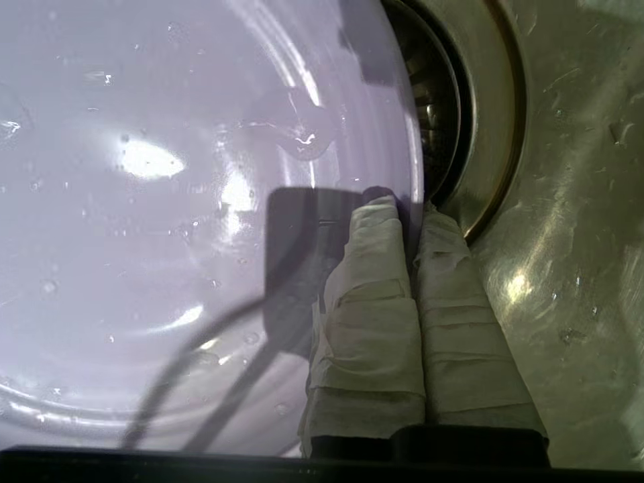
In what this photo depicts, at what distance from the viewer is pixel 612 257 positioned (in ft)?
0.465

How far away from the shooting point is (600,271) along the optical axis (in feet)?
0.470

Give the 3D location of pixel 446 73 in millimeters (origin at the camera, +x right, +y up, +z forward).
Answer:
(37, 50, 126)

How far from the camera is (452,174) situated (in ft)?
0.431

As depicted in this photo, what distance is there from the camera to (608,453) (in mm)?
160

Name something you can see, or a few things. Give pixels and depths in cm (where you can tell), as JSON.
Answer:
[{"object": "basin floor", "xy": [636, 269], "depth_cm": 14.1}, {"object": "drain", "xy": [469, 121]}]

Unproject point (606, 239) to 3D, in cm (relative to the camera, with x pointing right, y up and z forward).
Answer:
(9.9, 0.1, 14.1)

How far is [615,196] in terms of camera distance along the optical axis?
0.451 feet

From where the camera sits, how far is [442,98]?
12.7 centimetres

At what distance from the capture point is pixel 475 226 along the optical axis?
0.482ft

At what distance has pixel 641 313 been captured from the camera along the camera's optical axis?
14.4cm
